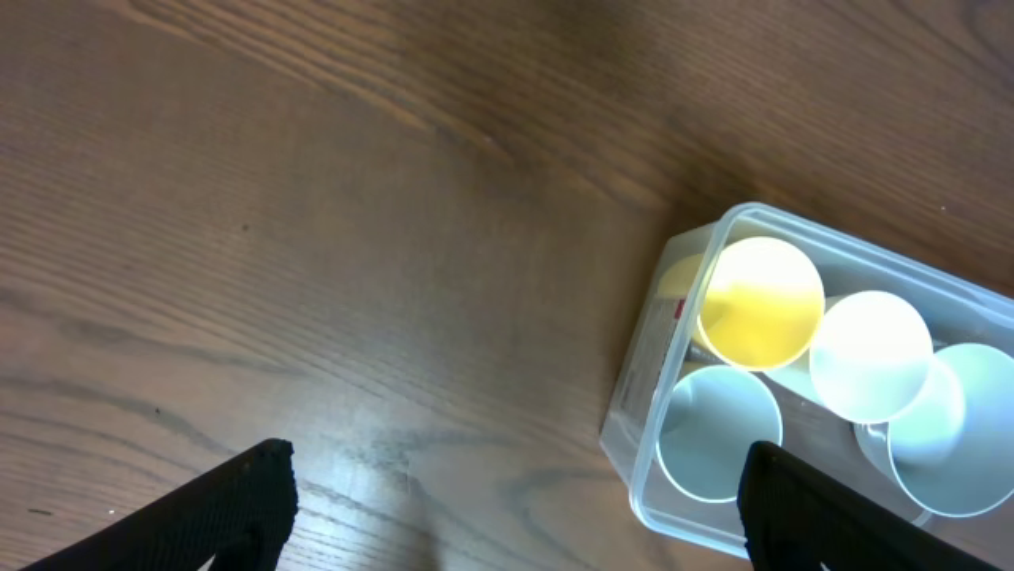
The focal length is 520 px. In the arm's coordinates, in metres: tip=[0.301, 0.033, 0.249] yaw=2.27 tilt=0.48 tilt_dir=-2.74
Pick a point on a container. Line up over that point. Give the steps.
Container: at (967, 314)
Where the gripper would land: (450, 339)
Error right in the image ≈ 0.333 m
Error up in the image ≈ 0.022 m
Image right, in the arm's axes = (cos(yaw), sin(yaw)) = (cos(2.27), sin(2.27)) = (-0.644, 0.765)
Image up, in the arm's axes = (-sin(yaw), cos(yaw)) = (-0.765, -0.644)
Move = error right × image right + error up × image up = 0.333 × (-0.644, 0.765) + 0.022 × (-0.765, -0.644) = (-0.231, 0.241) m
New position = tip + move = (0.301, 0.033) + (-0.231, 0.241) = (0.070, 0.274) m
Length of the move = √((-0.231)² + 0.241²) = 0.334 m
Lined up before the move (within 0.02 m)? 0.334 ≥ 0.02, so no
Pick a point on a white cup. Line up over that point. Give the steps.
White cup: at (723, 414)
Where the gripper would land: (450, 339)
Error right in the image ≈ 0.163 m
Error up in the image ≈ -0.041 m
Image right, in the arm's axes = (cos(yaw), sin(yaw)) = (cos(2.27), sin(2.27)) = (-0.644, 0.765)
Image up, in the arm's axes = (-sin(yaw), cos(yaw)) = (-0.765, -0.644)
Move = error right × image right + error up × image up = 0.163 × (-0.644, 0.765) + (-0.041) × (-0.765, -0.644) = (-0.074, 0.151) m
New position = tip + move = (0.301, 0.033) + (-0.074, 0.151) = (0.227, 0.184) m
Length of the move = √((-0.074)² + 0.151²) = 0.168 m
Lined up before the move (within 0.02 m)? 0.168 ≥ 0.02, so no
